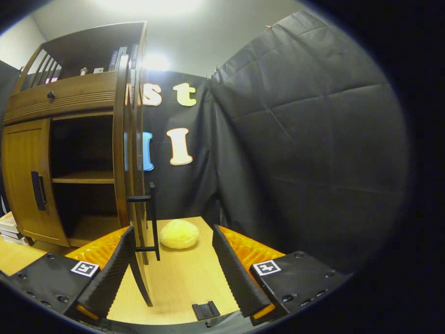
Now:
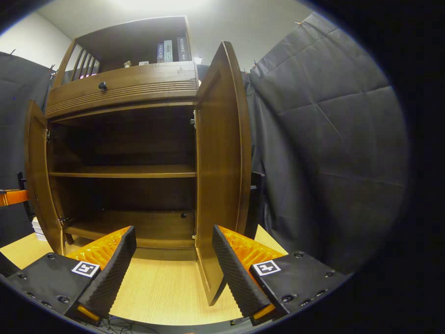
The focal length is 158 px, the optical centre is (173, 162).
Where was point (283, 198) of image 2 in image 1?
[237, 203]
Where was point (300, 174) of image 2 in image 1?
[253, 179]
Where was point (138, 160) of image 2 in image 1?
[86, 165]
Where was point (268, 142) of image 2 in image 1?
[222, 147]
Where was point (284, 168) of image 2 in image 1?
[237, 173]
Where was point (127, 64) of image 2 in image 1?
[84, 71]
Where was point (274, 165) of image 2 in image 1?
[227, 170]
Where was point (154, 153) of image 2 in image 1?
[101, 159]
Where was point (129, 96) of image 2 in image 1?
[71, 105]
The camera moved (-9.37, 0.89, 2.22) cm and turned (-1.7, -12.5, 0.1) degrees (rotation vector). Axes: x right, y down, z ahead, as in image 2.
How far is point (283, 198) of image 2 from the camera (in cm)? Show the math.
Same point in image 1: (237, 203)
Lens distortion: too large to triangulate
Depth by eye ≈ 79.0 cm
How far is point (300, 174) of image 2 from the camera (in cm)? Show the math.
Same point in image 1: (253, 179)
Lens distortion: too large to triangulate
Depth by eye ≈ 66.9 cm
